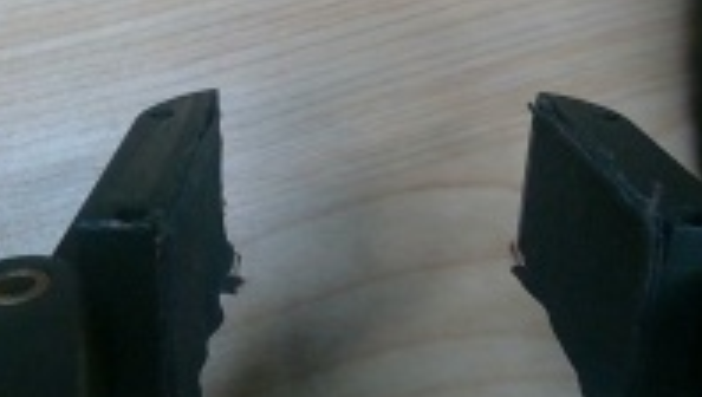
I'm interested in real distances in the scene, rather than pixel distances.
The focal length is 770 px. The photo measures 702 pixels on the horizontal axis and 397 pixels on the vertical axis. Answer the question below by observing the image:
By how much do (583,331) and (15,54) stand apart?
0.112 metres

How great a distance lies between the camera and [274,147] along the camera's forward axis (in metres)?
0.138

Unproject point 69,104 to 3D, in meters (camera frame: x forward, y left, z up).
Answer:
(0.138, 0.052, 0.017)

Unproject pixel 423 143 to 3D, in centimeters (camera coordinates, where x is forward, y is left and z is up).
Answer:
(14.0, -1.3, 1.0)

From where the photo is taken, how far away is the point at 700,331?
78mm

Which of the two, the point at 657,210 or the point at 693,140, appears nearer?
the point at 657,210

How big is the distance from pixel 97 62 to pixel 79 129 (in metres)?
0.014

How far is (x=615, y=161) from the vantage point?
8.5 cm

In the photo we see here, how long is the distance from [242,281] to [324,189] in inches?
0.84

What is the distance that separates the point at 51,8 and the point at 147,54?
0.022m

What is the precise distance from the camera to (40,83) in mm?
139

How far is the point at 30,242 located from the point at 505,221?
0.082 metres

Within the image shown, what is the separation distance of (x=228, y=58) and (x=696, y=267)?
3.70 inches

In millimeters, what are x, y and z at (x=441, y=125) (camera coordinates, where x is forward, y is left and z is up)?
(141, -16, 13)

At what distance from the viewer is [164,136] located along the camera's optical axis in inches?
3.50

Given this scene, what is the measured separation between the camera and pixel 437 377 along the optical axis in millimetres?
127

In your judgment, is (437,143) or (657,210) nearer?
(657,210)

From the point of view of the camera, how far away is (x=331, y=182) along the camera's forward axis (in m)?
0.137

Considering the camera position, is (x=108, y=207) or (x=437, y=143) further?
(x=437, y=143)

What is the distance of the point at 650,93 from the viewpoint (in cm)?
14.6

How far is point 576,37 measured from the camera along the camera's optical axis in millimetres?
149
